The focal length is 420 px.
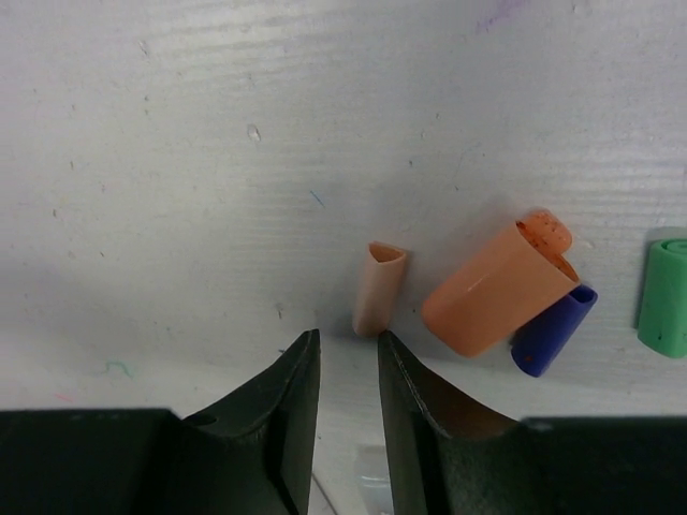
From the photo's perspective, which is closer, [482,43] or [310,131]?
[482,43]

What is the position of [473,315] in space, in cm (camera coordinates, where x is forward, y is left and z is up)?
(11.7, -3.4, -1.4)

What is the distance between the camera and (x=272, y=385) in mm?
96

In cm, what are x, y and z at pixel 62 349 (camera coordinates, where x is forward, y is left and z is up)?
(21.4, 14.8, -4.4)

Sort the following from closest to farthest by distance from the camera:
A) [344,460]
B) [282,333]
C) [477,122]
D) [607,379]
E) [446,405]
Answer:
[446,405], [477,122], [607,379], [282,333], [344,460]

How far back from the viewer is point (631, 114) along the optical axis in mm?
99

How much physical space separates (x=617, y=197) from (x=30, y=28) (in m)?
0.184

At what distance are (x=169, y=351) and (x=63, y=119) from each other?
102 millimetres

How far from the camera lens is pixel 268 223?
143 mm

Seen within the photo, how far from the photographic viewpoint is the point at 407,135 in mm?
117

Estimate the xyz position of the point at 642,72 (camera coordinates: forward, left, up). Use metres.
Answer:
(0.095, -0.066, 0.044)

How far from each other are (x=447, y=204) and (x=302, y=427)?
2.89 inches

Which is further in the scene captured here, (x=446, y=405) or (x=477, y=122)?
(x=477, y=122)

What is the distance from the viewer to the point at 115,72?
13.3 cm

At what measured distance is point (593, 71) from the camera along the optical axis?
0.098 metres

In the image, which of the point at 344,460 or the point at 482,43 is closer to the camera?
the point at 482,43

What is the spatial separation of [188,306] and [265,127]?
8.5 cm

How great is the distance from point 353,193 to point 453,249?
0.114 feet

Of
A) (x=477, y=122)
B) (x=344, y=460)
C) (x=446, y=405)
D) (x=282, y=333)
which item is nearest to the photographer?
(x=446, y=405)

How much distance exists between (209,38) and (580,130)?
0.340 feet

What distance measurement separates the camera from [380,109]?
0.115 metres

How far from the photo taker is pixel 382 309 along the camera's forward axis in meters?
0.141

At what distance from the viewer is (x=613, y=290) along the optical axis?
12.0cm
